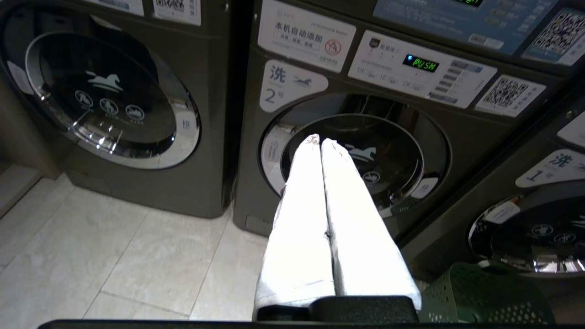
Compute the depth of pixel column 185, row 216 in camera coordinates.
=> Depth: 132.1 centimeters.
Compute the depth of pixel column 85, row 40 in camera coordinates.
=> Depth: 73.1 centimeters.
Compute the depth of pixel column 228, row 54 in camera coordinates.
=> Depth: 72.7 centimeters.
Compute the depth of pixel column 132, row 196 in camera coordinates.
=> Depth: 125.6 centimeters.
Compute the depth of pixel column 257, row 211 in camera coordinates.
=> Depth: 118.3 centimeters.
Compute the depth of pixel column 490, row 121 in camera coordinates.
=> Depth: 70.0 centimeters.
